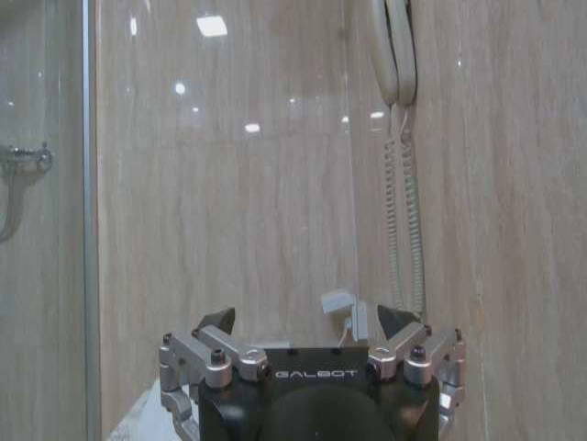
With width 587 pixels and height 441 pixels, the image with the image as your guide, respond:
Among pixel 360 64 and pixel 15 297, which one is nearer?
pixel 360 64

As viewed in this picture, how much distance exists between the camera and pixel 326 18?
1.21 m

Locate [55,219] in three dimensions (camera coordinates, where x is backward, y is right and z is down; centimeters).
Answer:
(-113.0, -94.7, -0.6)

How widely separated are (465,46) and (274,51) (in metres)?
0.96

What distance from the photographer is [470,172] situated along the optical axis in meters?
0.38

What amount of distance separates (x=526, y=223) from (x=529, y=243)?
1.5 cm

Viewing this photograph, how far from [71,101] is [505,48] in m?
1.43

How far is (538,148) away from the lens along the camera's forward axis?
0.889ft

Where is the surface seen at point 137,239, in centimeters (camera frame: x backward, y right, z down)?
(-118.5, -65.2, 5.4)

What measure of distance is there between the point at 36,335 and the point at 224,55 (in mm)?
1099

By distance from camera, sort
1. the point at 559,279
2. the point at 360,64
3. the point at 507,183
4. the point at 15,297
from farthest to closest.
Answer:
the point at 15,297 > the point at 360,64 > the point at 507,183 > the point at 559,279

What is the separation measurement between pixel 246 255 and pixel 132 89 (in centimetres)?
70.3

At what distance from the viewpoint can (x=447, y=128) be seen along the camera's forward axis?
422 millimetres

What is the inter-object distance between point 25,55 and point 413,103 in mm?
1528

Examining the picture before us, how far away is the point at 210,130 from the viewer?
3.941 ft

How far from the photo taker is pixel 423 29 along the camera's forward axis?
0.47 meters

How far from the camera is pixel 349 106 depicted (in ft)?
3.81

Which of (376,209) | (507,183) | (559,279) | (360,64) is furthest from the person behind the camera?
(360,64)

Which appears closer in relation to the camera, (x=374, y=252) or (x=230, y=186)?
(x=374, y=252)

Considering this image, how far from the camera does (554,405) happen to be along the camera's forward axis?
26.6 centimetres

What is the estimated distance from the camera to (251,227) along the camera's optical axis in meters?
1.17

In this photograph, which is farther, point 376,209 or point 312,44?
point 312,44

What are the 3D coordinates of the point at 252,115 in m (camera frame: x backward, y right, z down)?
(-1.201, -0.182, -0.326)
